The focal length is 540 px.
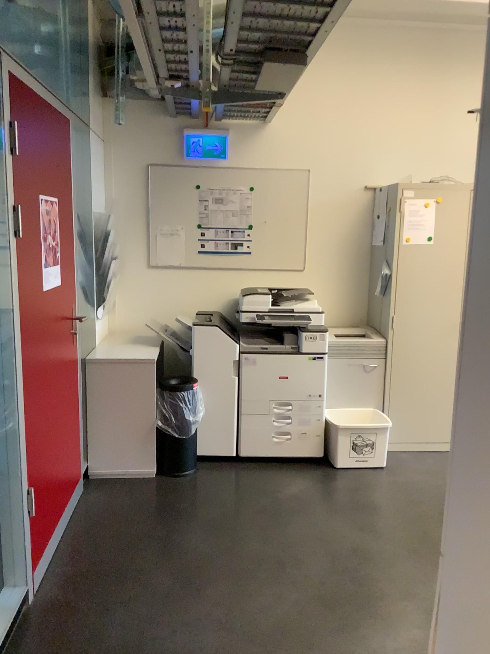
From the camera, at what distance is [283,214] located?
409cm

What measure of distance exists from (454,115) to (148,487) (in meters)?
3.43

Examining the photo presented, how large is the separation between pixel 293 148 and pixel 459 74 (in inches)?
52.6

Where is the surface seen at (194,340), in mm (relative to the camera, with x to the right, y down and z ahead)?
(-337, 134, 3648)

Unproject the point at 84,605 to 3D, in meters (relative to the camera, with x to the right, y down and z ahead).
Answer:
(-0.66, 1.17, 2.23)

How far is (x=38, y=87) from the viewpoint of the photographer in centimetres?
229

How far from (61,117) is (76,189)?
0.46 m

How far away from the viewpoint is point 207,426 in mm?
3650

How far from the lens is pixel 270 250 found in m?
4.13

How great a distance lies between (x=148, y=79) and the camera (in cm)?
286

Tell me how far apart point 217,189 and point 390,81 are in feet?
4.93

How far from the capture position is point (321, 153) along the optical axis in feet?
13.3

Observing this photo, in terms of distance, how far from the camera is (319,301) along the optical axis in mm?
4219

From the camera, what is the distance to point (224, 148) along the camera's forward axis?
3971 mm

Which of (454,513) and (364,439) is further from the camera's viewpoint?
(364,439)

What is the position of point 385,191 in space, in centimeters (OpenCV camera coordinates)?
(107, -97, 409)

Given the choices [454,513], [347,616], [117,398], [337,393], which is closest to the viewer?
[454,513]

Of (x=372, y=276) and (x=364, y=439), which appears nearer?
(x=364, y=439)

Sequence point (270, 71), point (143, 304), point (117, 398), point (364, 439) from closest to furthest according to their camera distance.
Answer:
1. point (270, 71)
2. point (117, 398)
3. point (364, 439)
4. point (143, 304)

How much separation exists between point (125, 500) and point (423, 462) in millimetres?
2031

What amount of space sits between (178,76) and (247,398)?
78.0 inches

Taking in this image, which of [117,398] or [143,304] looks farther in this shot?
[143,304]

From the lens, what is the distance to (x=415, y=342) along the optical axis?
382cm
